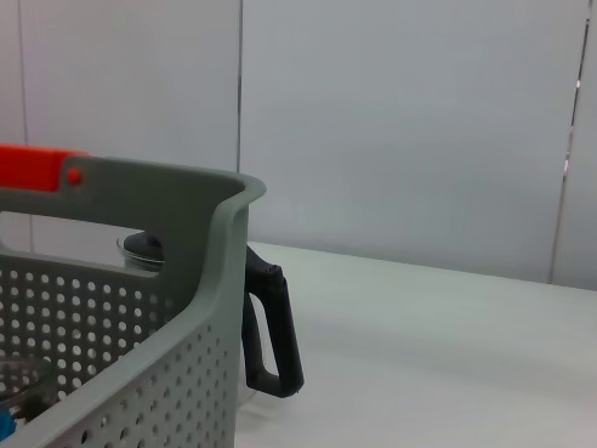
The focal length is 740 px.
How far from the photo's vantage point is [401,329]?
0.69 meters

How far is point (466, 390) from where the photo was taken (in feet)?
1.90

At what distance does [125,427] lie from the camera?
252 millimetres

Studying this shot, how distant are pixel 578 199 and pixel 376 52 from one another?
10.95 inches

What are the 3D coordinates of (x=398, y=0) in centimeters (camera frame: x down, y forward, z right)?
(-24.7, 81.9, 11.0)

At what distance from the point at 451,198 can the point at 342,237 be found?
0.14 m

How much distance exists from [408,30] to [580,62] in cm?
18.6

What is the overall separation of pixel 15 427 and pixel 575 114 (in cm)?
65.9

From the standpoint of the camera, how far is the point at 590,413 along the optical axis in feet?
1.82

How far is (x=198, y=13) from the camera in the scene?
2.897 ft

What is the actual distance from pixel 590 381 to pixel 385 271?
290 mm

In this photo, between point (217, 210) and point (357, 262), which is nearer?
point (217, 210)

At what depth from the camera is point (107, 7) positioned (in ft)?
3.00

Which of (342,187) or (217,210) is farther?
(342,187)

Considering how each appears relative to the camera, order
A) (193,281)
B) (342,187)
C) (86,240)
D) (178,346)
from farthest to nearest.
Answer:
(342,187)
(86,240)
(193,281)
(178,346)

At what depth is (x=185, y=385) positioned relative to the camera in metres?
0.30

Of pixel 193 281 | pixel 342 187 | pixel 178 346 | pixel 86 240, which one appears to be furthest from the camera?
pixel 342 187

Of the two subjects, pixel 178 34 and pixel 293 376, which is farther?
pixel 178 34

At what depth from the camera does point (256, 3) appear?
0.86 m

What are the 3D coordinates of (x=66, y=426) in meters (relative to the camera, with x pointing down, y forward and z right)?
(0.056, 0.207, -0.064)

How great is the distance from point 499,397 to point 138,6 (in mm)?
622

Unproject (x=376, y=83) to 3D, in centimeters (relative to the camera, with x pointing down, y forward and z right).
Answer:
(-16.2, 84.9, 9.0)

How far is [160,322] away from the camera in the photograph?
40.9 cm
